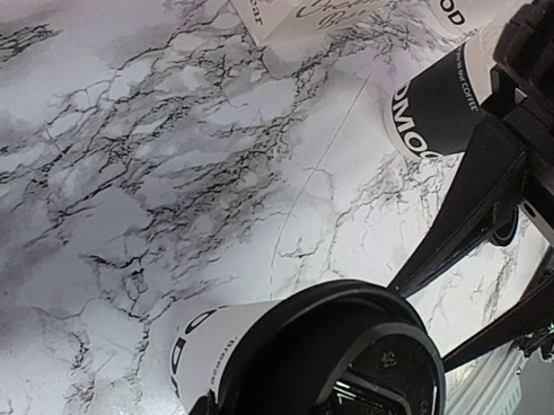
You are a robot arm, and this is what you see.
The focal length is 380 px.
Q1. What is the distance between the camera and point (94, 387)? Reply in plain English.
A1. Roughly 164 mm from the viewpoint.

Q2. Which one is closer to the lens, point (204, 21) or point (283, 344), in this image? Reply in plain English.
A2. Point (283, 344), I think.

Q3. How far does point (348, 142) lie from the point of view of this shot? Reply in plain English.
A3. Roughly 276 mm from the viewpoint.

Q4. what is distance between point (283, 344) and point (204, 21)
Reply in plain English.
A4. My estimate is 217 mm.

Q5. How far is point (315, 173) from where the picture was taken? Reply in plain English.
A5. About 256 mm.

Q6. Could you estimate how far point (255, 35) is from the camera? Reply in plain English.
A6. The depth is 245 mm.

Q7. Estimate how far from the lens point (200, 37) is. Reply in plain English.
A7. 230 mm, roughly.

